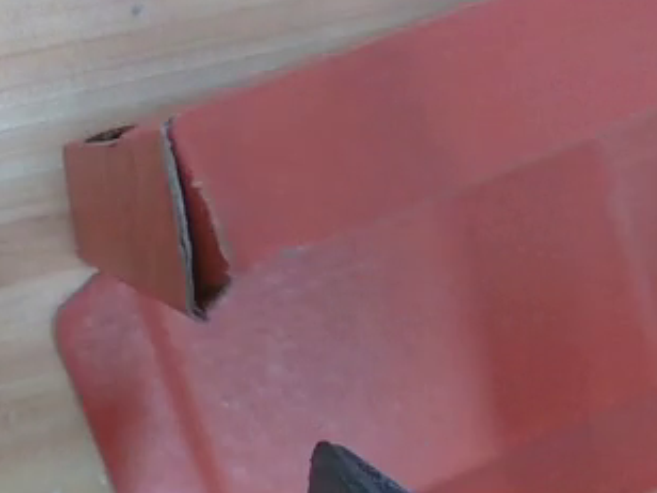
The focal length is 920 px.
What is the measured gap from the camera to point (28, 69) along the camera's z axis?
19.5 cm

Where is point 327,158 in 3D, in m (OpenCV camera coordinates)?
(-0.001, -0.012, 0.130)

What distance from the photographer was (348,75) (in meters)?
0.133

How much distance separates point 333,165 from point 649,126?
14.5 cm

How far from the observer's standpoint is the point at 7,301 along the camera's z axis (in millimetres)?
191

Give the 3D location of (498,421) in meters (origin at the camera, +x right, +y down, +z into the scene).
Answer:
(0.040, 0.043, 0.235)

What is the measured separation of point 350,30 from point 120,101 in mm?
56

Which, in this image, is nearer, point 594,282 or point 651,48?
point 651,48

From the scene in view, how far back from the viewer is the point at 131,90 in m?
0.204

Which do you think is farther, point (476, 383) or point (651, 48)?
point (476, 383)

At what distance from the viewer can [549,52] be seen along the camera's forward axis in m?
0.144

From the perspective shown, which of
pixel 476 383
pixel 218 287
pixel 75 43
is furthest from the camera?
pixel 476 383

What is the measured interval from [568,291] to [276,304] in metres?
0.074

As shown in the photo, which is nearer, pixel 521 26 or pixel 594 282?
pixel 521 26

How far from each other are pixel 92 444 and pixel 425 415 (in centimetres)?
8.0

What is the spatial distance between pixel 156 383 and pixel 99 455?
0.82 inches

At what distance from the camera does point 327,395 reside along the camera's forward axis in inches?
8.61

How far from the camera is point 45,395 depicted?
194mm

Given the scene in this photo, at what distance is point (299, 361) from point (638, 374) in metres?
0.089

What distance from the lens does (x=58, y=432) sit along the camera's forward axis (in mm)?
194

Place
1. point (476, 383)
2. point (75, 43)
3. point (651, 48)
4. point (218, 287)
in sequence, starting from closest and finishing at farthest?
point (218, 287) < point (651, 48) < point (75, 43) < point (476, 383)

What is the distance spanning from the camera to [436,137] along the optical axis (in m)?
0.136

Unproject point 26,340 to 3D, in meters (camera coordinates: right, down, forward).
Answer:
(-0.065, 0.020, 0.193)
